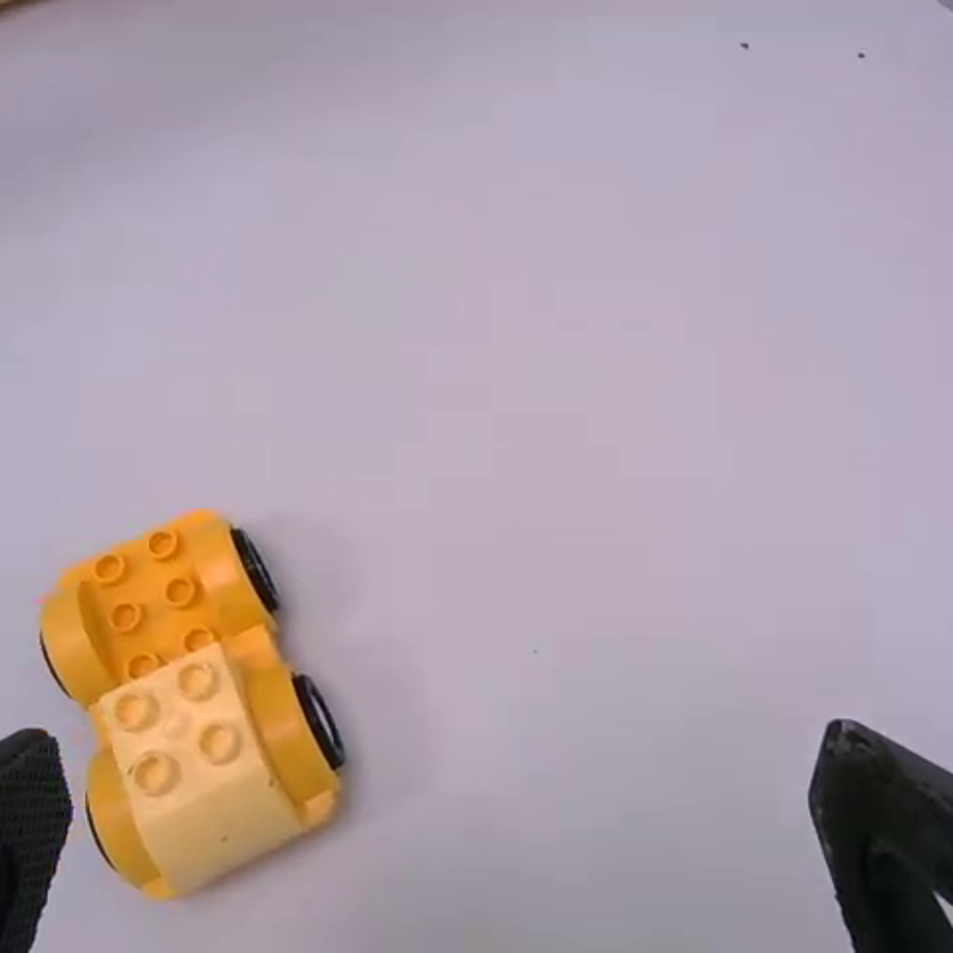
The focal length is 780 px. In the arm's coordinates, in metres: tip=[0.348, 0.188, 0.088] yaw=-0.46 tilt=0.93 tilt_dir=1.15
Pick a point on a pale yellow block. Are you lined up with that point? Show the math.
Pale yellow block: pixel (211, 803)
Spot straight below the gripper: (460, 833)
Error right in the picture ~ -0.055 m
Error up in the picture ~ 0.004 m
Picture right, in the arm's axes = (cos(yaw), sin(yaw)) = (cos(-0.46), sin(-0.46)) = (0.896, -0.444)
Picture up, in the arm's axes = (-sin(yaw), cos(yaw)) = (0.444, 0.896)
Move = error right * picture right + error up * picture up = -0.055 * (0.896, -0.444) + 0.004 * (0.444, 0.896) = (-0.048, 0.028) m
Target = tip + move = (0.348, 0.188) + (-0.048, 0.028) = (0.300, 0.216) m
Distance to move = sqrt((-0.048)**2 + 0.028**2) = 0.056 m
Lined up (within 0.02 m)? 0.056 >= 0.02, so no
